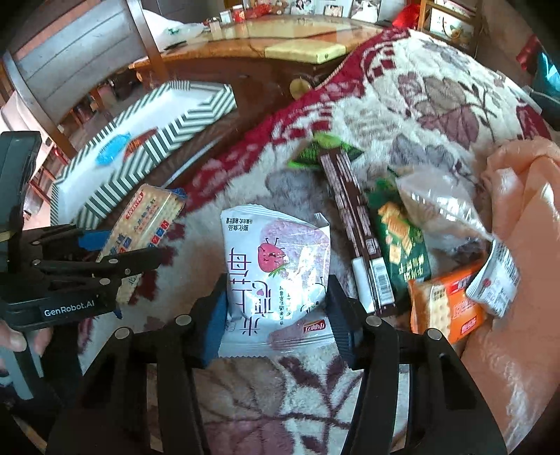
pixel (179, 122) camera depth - 8.9 inches
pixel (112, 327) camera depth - 6.1 inches
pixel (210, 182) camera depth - 8.7 inches
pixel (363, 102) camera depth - 11.1 inches
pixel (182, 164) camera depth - 9.4 inches
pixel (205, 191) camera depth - 8.7 inches
